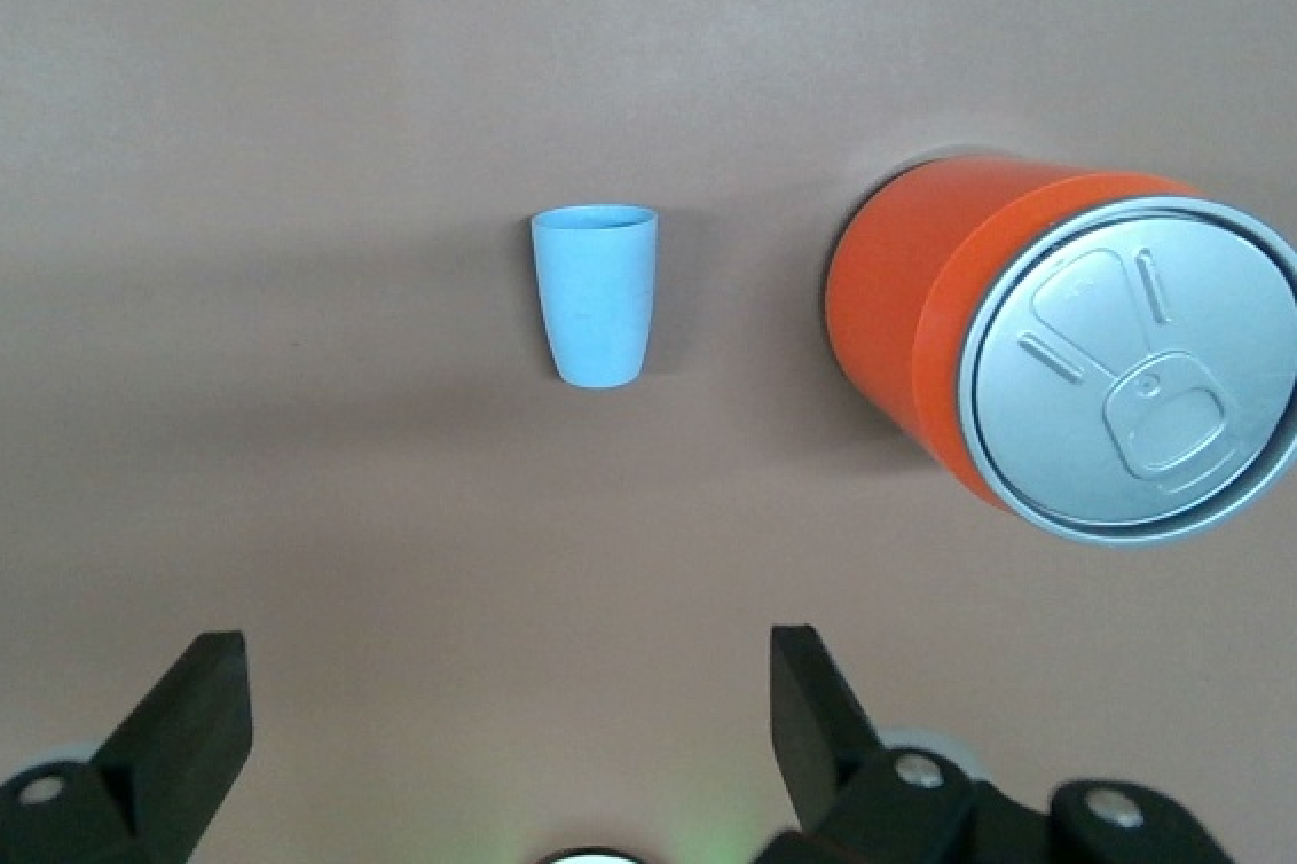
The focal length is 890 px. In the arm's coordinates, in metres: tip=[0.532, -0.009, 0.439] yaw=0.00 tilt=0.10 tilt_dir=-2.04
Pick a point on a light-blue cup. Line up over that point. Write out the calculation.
Light-blue cup: pixel (592, 246)
Spot straight below the gripper: (574, 285)
Error right in the image ≈ 0.011 m
Error up in the image ≈ 0.025 m
Image right, in the arm's axes = (cos(yaw), sin(yaw)) = (cos(0.00), sin(0.00)) = (1.000, 0.000)
Image up, in the arm's axes = (-sin(yaw), cos(yaw)) = (0.000, 1.000)
Move = error right × image right + error up × image up = 0.011 × (1.000, 0.000) + 0.025 × (0.000, 1.000) = (0.011, 0.025) m
New position = tip + move = (0.532, -0.009) + (0.011, 0.025) = (0.543, 0.016) m
Length of the move = √(0.011² + 0.025²) = 0.027 m
Lined up to begin with (within 0.02 m)? 0.027 ≥ 0.02, so no
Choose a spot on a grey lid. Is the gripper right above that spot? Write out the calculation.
Grey lid: pixel (1130, 349)
Spot straight below the gripper: (574, 285)
Error right in the image ≈ 0.253 m
Error up in the image ≈ -0.005 m
Image right, in the arm's axes = (cos(yaw), sin(yaw)) = (cos(0.00), sin(0.00)) = (1.000, 0.000)
Image up, in the arm's axes = (-sin(yaw), cos(yaw)) = (0.000, 1.000)
Move = error right × image right + error up × image up = 0.253 × (1.000, 0.000) + (-0.005) × (0.000, 1.000) = (0.253, -0.005) m
New position = tip + move = (0.532, -0.009) + (0.253, -0.005) = (0.785, -0.014) m
Length of the move = √(0.253² + (-0.005)²) = 0.253 m
Lined up (within 0.02 m)? 0.253 ≥ 0.02, so no
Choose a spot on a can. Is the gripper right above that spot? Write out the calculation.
Can: pixel (1075, 331)
Spot straight below the gripper: (574, 285)
Error right in the image ≈ 0.228 m
Error up in the image ≈ 0.003 m
Image right, in the arm's axes = (cos(yaw), sin(yaw)) = (cos(0.00), sin(0.00)) = (1.000, 0.000)
Image up, in the arm's axes = (-sin(yaw), cos(yaw)) = (0.000, 1.000)
Move = error right × image right + error up × image up = 0.228 × (1.000, 0.000) + 0.003 × (0.000, 1.000) = (0.228, 0.003) m
New position = tip + move = (0.532, -0.009) + (0.228, 0.003) = (0.760, -0.006) m
Length of the move = √(0.228² + 0.003²) = 0.228 m
Lined up (within 0.02 m)? 0.228 ≥ 0.02, so no
